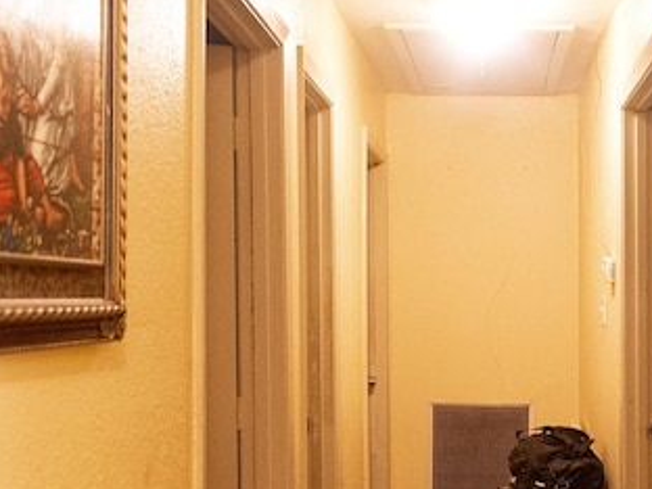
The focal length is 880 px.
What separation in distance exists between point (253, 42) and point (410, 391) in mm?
2560

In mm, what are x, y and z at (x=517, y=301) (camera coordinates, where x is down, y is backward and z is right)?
(289, -4345, 962)

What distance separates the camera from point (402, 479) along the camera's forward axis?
4.44 metres

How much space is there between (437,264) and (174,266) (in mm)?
2978

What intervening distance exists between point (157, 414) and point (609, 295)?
216cm

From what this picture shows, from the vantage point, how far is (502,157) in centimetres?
440

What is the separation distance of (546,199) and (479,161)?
0.39 metres

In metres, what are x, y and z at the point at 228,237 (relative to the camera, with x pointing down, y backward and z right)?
(-0.02, -2.38, -0.25)

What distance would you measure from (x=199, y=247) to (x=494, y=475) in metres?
3.07

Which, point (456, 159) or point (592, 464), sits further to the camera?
point (456, 159)

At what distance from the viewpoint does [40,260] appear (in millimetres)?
1064

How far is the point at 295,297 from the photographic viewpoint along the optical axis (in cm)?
247

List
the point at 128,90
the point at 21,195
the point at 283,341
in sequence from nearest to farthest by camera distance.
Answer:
the point at 21,195
the point at 128,90
the point at 283,341

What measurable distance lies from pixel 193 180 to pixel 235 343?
806 mm

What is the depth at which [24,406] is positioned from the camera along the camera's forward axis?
1.08m

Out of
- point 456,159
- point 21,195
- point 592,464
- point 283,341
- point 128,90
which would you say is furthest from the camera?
point 456,159

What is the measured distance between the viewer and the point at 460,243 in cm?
442

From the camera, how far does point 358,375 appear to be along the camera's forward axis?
356 centimetres

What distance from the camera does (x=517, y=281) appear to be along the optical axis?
14.3ft

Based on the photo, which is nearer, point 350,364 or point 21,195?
point 21,195

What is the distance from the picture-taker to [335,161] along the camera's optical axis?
311 centimetres

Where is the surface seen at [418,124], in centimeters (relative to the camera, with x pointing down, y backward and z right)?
(-61, -448, 48)
